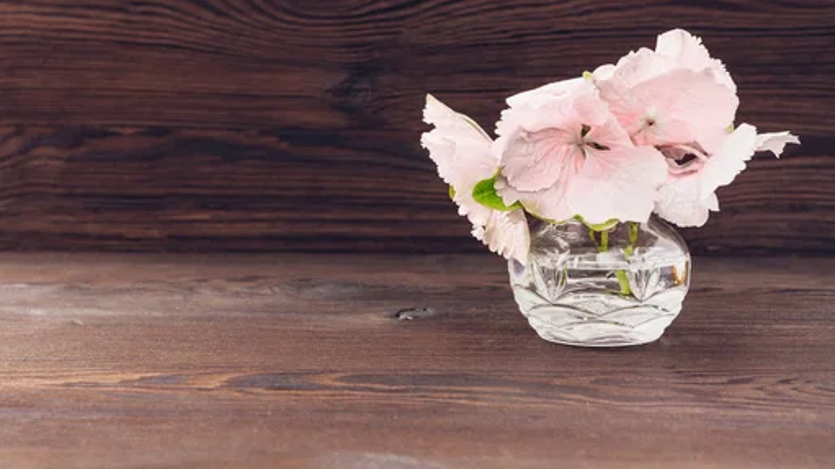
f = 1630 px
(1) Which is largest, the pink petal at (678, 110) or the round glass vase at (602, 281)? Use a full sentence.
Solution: Out of the pink petal at (678, 110) and the round glass vase at (602, 281), the one that is bigger in person is the round glass vase.
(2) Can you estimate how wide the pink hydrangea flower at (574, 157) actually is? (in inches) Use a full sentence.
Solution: The pink hydrangea flower at (574, 157) is approximately 2.1 inches in width.
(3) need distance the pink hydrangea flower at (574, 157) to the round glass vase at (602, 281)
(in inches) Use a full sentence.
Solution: The round glass vase at (602, 281) lies at a distance from the pink hydrangea flower at (574, 157) of about 2.1 inches.
